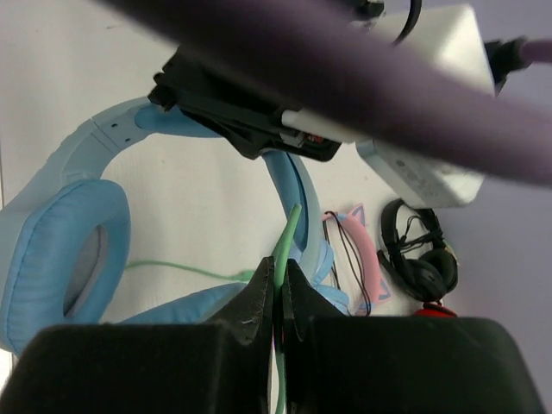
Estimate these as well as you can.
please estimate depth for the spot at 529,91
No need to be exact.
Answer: About 55 cm.
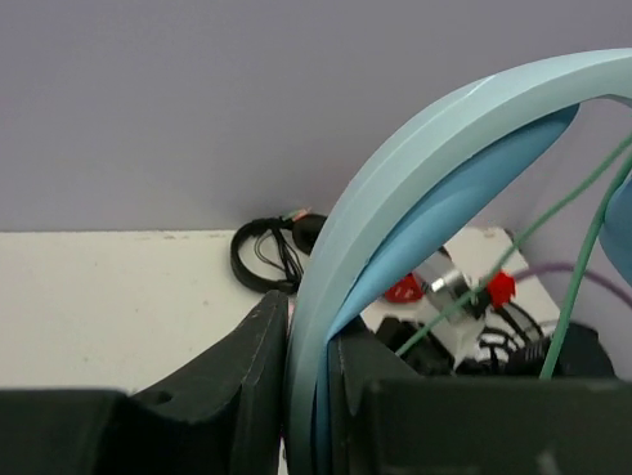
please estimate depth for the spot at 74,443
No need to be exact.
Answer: About 3 cm.
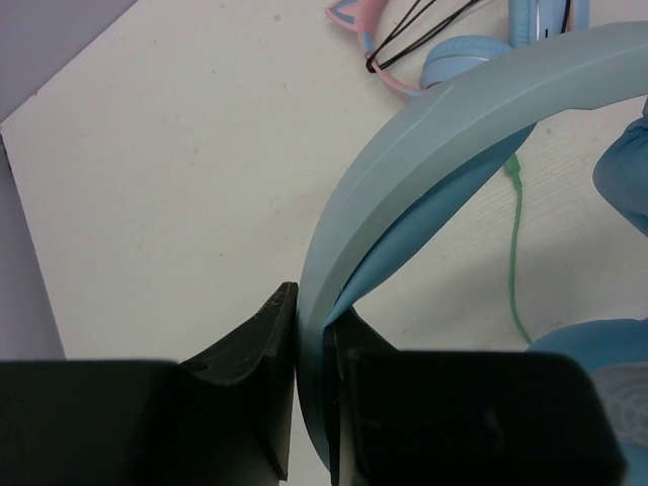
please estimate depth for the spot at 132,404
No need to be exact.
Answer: About 3 cm.
